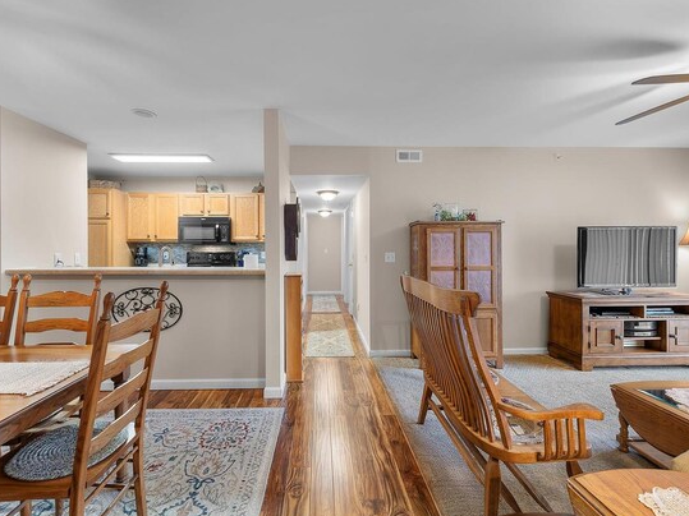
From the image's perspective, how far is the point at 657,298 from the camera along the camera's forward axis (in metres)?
3.71

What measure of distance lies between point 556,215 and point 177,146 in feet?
14.8

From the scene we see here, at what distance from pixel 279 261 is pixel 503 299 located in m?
2.77

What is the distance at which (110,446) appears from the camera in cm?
138

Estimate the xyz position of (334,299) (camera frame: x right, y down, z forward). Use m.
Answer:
(-0.26, 1.00, 8.57)

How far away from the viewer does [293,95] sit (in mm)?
2740

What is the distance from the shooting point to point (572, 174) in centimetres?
430

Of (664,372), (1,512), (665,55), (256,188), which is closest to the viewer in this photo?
(1,512)

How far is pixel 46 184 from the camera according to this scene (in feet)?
10.9

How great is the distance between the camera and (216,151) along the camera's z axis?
13.8 feet

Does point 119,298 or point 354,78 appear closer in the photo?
point 354,78

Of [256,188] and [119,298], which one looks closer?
[119,298]

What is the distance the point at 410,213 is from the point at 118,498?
362 cm

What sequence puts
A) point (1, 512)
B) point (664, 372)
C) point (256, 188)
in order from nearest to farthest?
point (1, 512) < point (664, 372) < point (256, 188)

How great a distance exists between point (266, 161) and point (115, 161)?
9.47 ft

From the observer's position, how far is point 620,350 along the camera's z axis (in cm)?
372

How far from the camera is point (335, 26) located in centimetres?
190

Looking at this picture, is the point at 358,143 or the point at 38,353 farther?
the point at 358,143

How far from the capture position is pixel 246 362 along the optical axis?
3188 mm

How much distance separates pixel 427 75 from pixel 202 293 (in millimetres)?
2516

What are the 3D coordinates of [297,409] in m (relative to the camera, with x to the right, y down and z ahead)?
(-0.38, 1.18, 2.78)

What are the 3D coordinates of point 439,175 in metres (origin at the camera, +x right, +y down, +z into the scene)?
(1.11, -0.98, 4.23)

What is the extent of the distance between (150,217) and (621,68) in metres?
5.56
